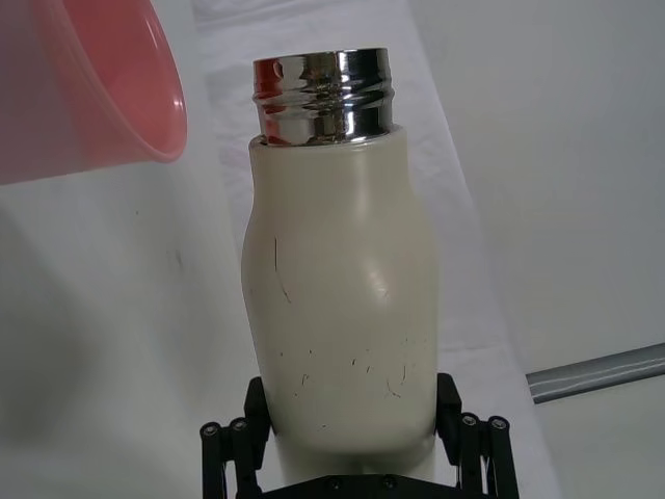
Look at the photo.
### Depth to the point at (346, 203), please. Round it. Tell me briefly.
Close to 12 centimeters.

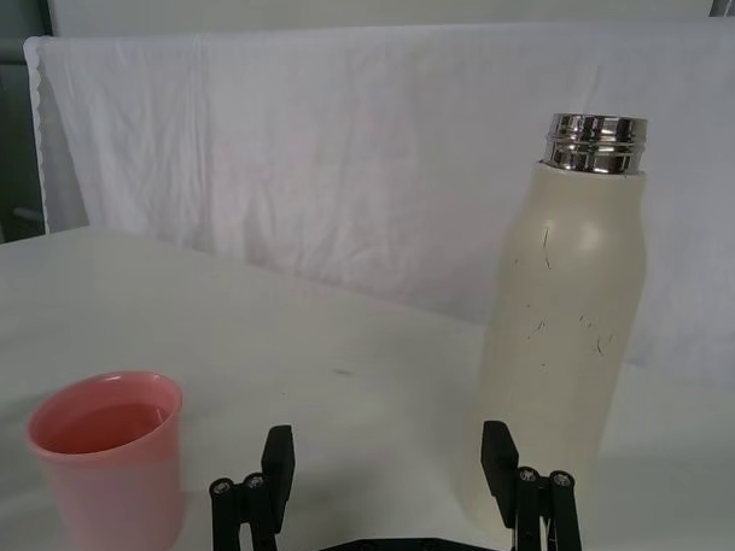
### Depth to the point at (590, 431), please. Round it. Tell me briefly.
Close to 23 centimeters.

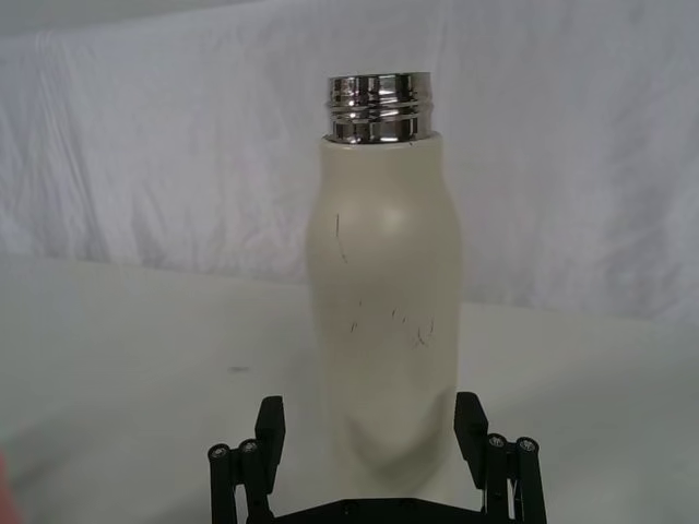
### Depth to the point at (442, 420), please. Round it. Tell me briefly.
Close to 19 centimeters.

